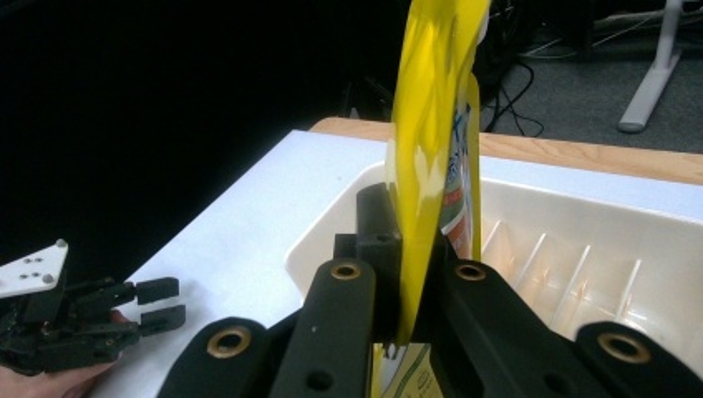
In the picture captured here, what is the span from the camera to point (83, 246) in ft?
2.557

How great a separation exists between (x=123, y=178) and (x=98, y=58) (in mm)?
259

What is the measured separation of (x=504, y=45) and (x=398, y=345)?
2.017 meters

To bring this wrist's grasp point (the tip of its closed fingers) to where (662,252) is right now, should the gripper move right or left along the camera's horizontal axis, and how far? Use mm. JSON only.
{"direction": "right", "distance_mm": 164}

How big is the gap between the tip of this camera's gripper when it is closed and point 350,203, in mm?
193

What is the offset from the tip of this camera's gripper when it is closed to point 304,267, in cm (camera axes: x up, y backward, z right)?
(-4.6, -16.3, -4.4)

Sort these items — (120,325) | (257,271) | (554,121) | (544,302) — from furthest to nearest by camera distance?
(554,121) → (257,271) → (120,325) → (544,302)

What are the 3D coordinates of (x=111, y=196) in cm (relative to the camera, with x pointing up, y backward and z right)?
(0.5, -81.3, -54.3)

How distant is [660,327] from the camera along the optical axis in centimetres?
22.5

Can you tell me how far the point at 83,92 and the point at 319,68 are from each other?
740 millimetres

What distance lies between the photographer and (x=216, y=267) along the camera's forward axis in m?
0.432

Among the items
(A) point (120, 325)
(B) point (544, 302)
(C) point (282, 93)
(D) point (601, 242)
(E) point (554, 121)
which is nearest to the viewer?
(D) point (601, 242)

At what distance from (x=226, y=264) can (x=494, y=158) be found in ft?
1.109

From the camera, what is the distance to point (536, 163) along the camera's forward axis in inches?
15.79

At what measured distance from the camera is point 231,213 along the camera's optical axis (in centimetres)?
50.8

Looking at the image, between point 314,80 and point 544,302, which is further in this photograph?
point 314,80

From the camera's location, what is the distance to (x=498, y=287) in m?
0.069

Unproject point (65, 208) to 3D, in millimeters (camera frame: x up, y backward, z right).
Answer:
(-20, -745, -595)

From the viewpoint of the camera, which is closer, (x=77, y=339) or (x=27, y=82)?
(x=77, y=339)

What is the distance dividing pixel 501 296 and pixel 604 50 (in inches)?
84.96

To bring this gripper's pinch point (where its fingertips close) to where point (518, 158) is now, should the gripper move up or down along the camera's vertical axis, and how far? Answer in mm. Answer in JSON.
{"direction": "up", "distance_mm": 53}

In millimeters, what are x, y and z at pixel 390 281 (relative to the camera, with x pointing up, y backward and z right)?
(-18, -80, 9)

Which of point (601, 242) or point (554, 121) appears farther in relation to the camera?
point (554, 121)

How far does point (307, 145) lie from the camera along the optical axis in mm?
575

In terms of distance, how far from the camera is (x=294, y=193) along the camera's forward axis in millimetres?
490

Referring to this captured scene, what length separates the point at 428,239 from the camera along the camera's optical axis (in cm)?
7.3

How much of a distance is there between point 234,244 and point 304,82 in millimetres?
919
